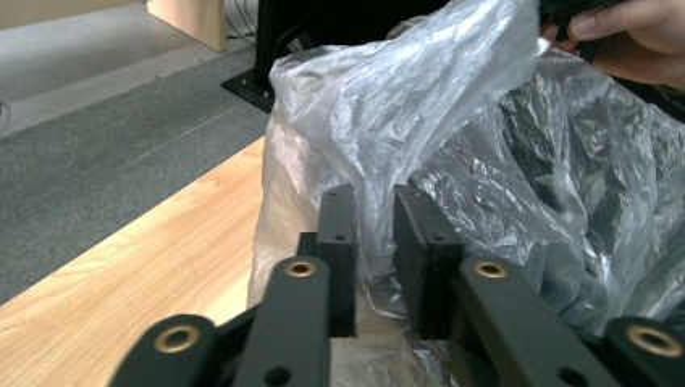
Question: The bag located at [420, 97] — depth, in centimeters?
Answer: It's roughly 14.1 cm from the lens.

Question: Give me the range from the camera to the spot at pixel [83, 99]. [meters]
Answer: Maybe 1.453 m.

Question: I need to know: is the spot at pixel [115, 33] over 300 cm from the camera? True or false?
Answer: false

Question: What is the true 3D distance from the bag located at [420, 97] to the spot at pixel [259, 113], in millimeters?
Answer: It comes to 1559 mm.

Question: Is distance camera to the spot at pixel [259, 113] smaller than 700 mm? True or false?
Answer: false

